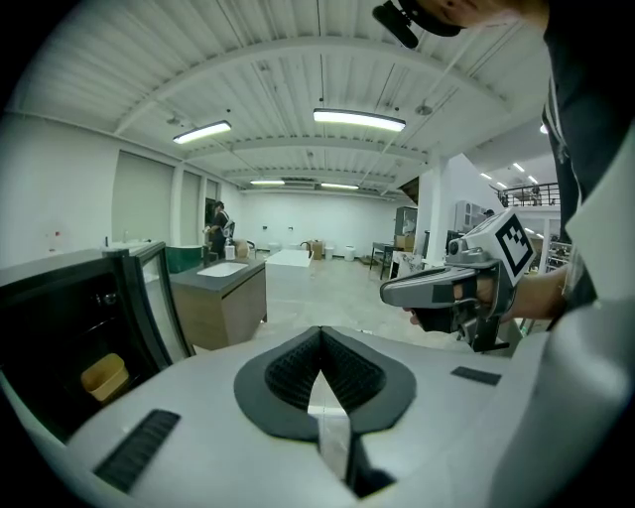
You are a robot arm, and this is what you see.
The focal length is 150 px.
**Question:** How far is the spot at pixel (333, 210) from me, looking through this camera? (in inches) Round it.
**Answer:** 202

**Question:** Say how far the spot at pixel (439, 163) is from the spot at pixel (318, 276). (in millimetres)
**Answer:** 3405

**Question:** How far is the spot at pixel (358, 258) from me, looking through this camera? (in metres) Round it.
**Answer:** 5.32

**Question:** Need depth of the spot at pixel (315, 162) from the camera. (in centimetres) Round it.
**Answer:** 367

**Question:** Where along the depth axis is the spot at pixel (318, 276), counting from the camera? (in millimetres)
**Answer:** 3513

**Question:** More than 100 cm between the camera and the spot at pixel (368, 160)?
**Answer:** Yes.

